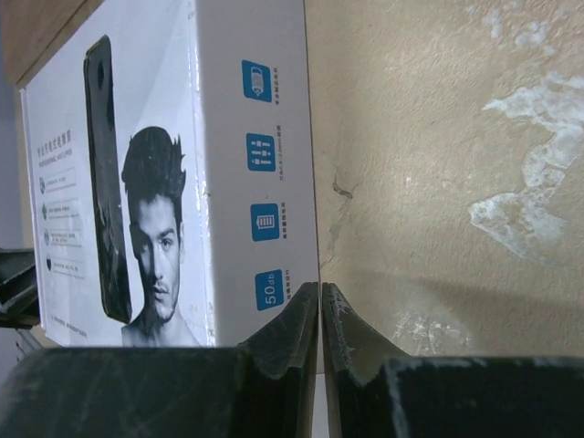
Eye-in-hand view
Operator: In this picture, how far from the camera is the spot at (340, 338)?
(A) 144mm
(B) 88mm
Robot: (B)
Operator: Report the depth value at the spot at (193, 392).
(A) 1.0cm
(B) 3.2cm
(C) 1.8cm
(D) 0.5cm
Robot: (B)
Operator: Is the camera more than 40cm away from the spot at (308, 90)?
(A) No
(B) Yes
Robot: (A)
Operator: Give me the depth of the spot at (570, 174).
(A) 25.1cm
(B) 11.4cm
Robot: (B)
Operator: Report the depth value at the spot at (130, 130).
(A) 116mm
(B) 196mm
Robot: (B)
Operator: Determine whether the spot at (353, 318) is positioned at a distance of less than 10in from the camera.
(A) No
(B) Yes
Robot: (B)
